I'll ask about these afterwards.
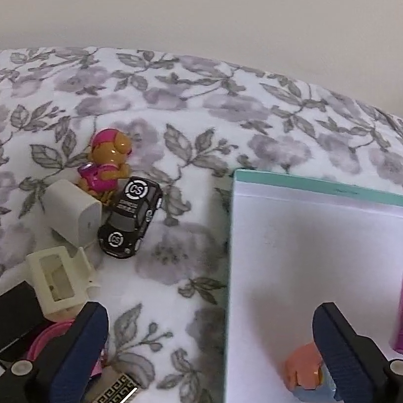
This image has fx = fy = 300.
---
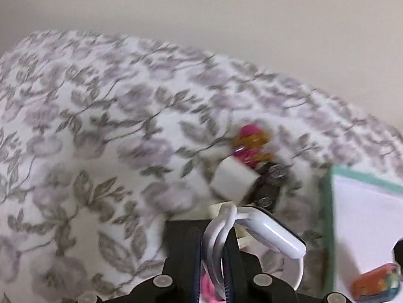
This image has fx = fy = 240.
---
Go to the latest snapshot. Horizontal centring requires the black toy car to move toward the left.
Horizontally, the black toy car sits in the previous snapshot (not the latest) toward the left.
